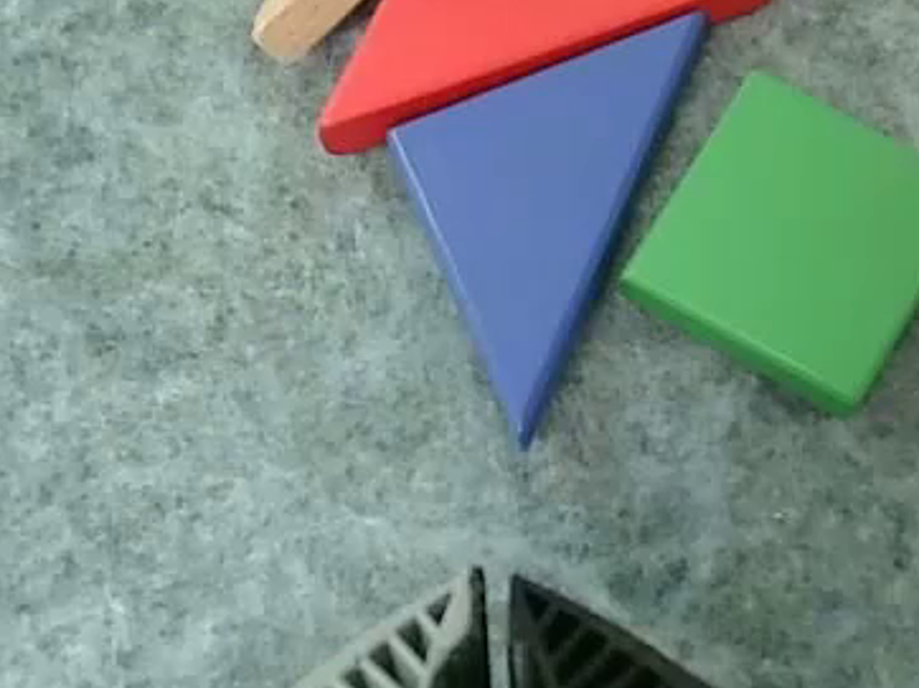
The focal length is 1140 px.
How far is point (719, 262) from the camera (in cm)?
14.5
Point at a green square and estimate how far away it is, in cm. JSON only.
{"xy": [803, 234], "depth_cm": 14.5}
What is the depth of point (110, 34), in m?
0.165
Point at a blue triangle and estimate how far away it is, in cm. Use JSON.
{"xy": [521, 171], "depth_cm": 15.0}
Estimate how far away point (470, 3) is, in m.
0.154
